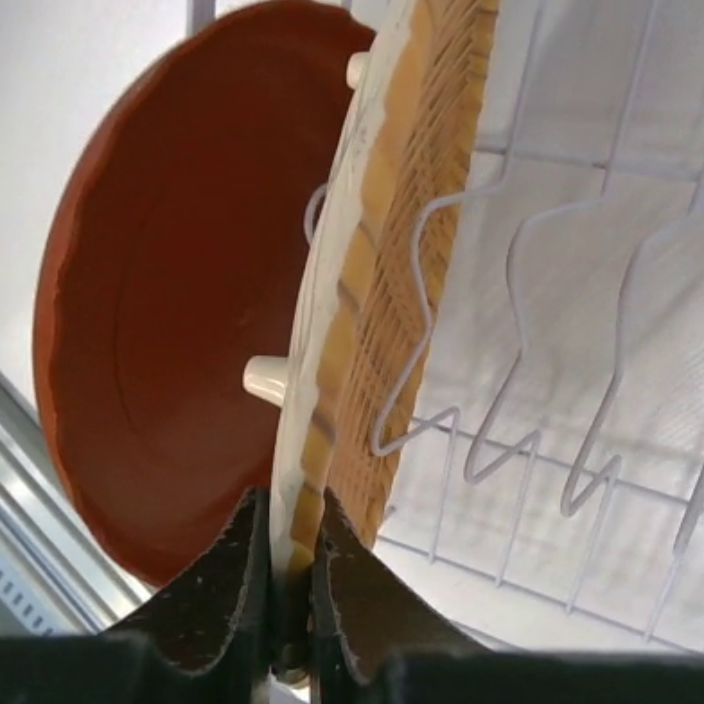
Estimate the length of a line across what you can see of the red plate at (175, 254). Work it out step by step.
Real span ~ 14.4 cm
Edges: (112, 555), (240, 11)
Apparent span = sqrt((240 - 112)**2 + (555 - 11)**2) = 559 px
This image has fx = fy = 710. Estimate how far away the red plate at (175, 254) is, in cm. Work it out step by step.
Distance from the camera = focal length * real span / apparent span = 710 * 14.4 / 559 = 18.3 cm
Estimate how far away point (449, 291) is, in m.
0.286
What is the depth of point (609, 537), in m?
0.289
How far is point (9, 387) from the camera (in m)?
0.435
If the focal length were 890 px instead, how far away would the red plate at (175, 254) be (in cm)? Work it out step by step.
Distance from the camera = focal length * real span / apparent span = 890 * 14.4 / 559 = 22.9 cm
